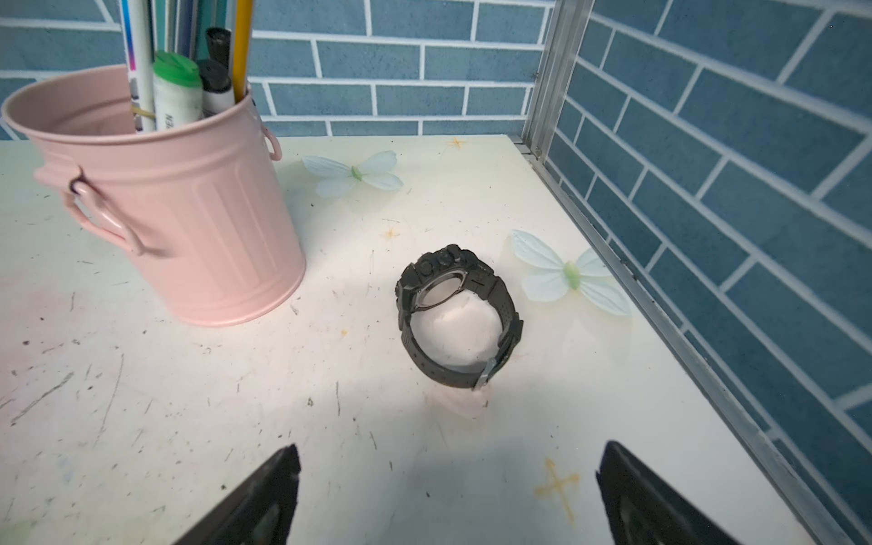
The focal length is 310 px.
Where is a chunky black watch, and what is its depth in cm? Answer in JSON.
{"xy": [452, 264], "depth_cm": 19.5}
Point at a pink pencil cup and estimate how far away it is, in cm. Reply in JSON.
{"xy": [180, 191], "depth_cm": 14.4}
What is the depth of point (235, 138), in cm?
15.1
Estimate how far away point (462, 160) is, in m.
0.386
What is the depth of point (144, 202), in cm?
14.1
